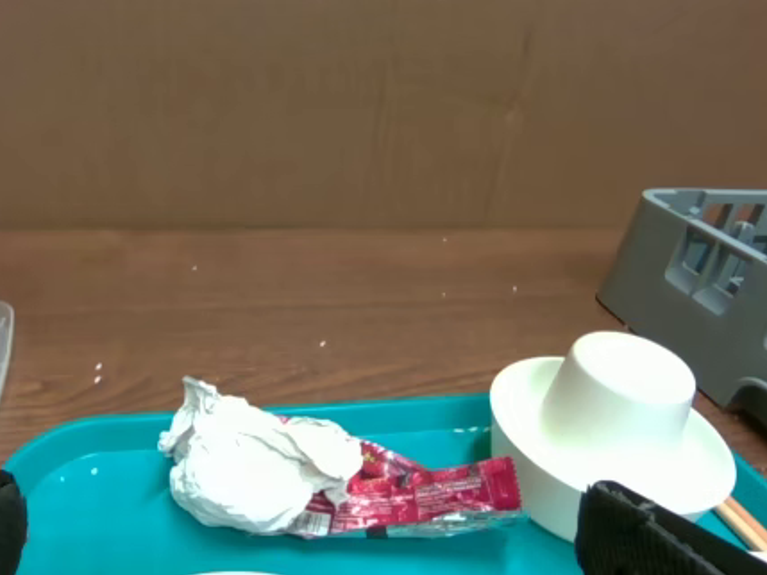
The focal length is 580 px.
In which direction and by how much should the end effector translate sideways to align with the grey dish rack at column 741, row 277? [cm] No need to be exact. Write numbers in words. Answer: Right thirty-one centimetres.
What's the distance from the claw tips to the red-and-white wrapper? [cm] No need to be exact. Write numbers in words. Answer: Twenty centimetres.
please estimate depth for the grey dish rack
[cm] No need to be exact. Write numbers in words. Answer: Forty centimetres.
